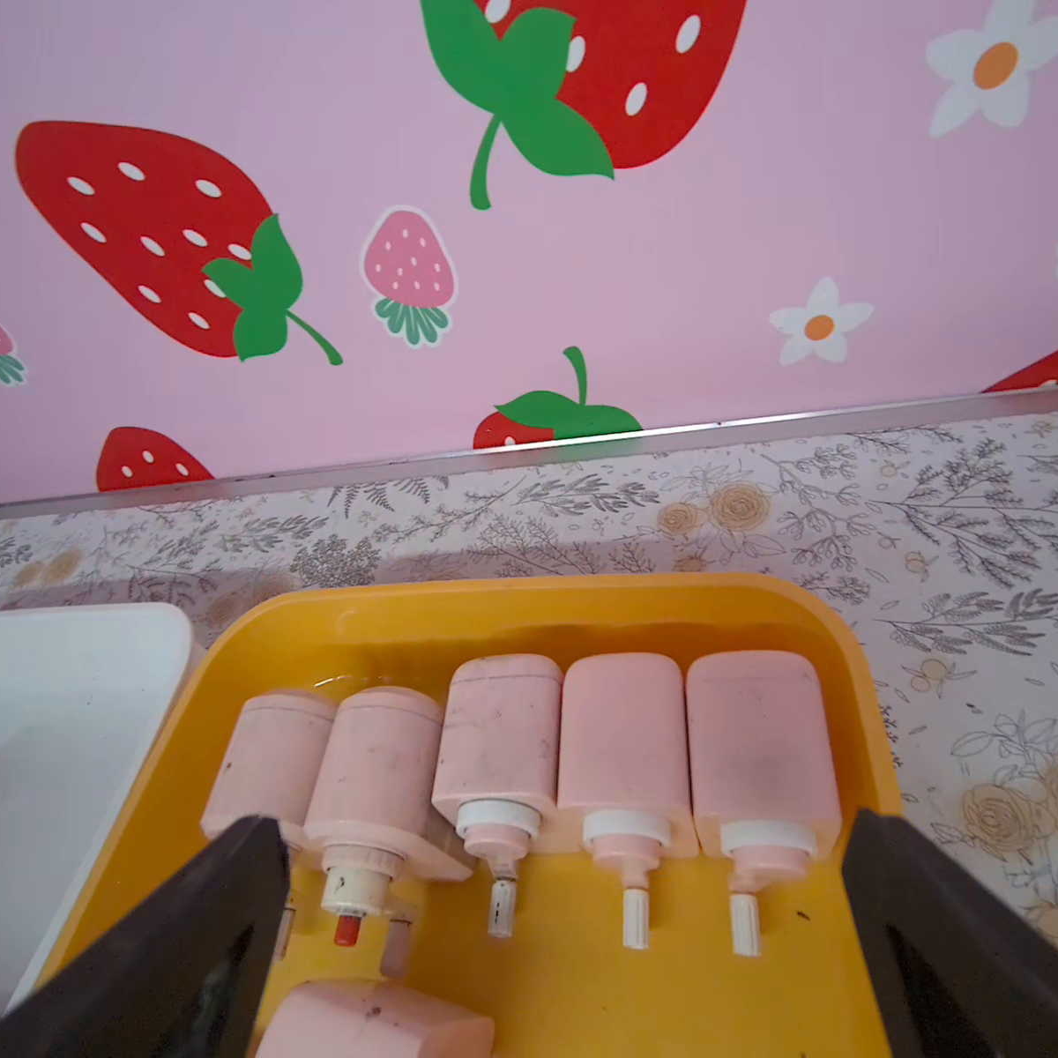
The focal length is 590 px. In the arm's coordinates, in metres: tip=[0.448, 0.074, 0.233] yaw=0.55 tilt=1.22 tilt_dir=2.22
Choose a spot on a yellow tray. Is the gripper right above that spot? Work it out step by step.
Yellow tray: at (569, 994)
Where the gripper would land: (696, 1013)
Error right in the image: about -0.054 m
Error up in the image: about 0.007 m
Image right, in the arm's axes = (cos(yaw), sin(yaw)) = (cos(0.55), sin(0.55)) = (0.853, 0.523)
Image up, in the arm's axes = (-sin(yaw), cos(yaw)) = (-0.523, 0.853)
Move = error right * image right + error up * image up = -0.054 * (0.853, 0.523) + 0.007 * (-0.523, 0.853) = (-0.050, -0.022) m
New position = tip + move = (0.448, 0.074) + (-0.050, -0.022) = (0.398, 0.052) m
Length of the move = sqrt((-0.050)^2 + (-0.022)^2) = 0.055 m
Lined up (within 0.02 m)? 0.055 >= 0.02, so no
